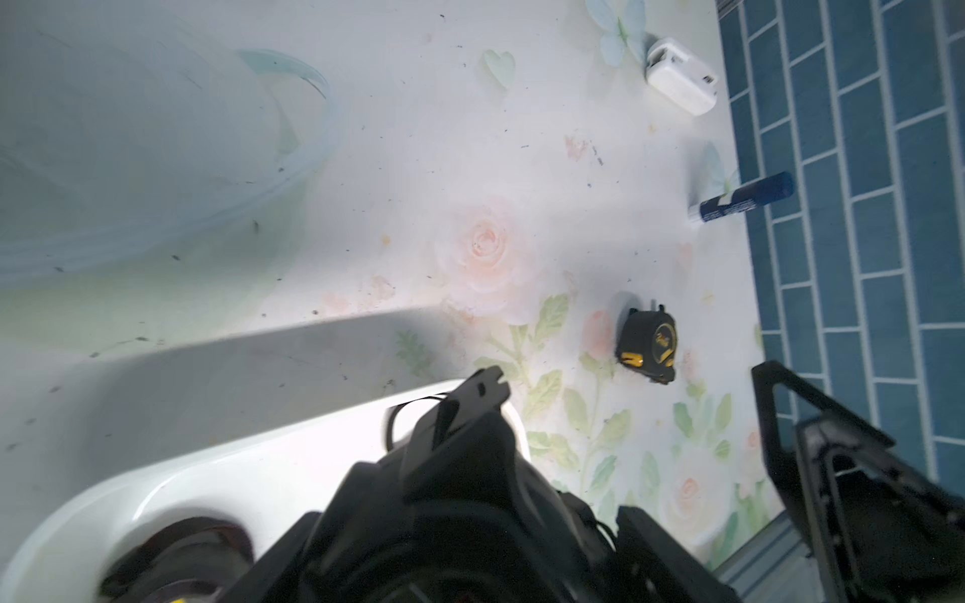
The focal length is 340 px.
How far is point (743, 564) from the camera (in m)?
0.44
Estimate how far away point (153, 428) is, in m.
0.19
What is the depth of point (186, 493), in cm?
19.7
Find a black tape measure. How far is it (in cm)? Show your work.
Pixel: (648, 335)
Edges: (618, 341), (676, 345)
Apparent size = √((676 − 618)² + (345 − 341)²) = 58 px
Real size ≈ 5.7 cm
Depth = focal length × real size / apparent size = 340 × 5.7 / 58 = 33.4 cm
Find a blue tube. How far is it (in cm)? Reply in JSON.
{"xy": [772, 189], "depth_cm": 34.7}
